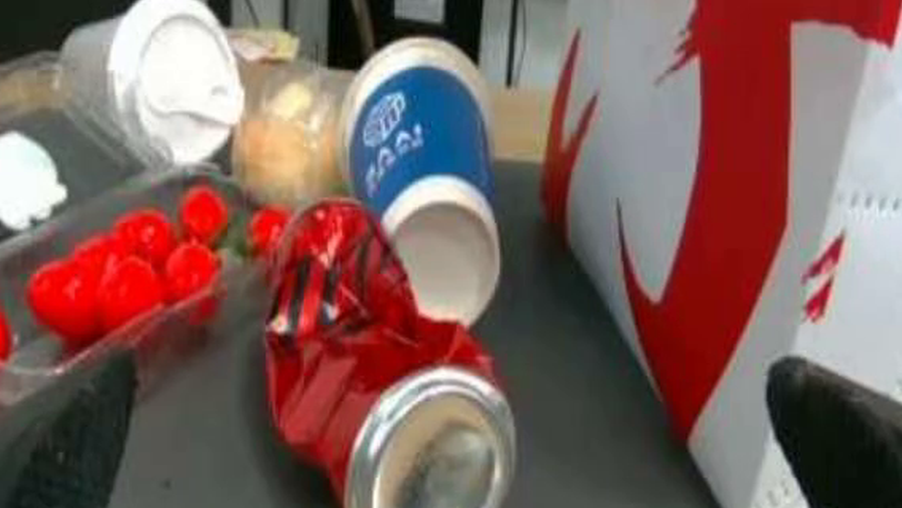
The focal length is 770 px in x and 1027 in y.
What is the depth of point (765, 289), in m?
0.252
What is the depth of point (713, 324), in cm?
28.3
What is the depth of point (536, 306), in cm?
41.2
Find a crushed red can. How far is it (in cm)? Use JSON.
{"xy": [388, 398], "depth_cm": 22.6}
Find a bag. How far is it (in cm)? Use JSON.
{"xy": [850, 112], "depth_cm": 21.7}
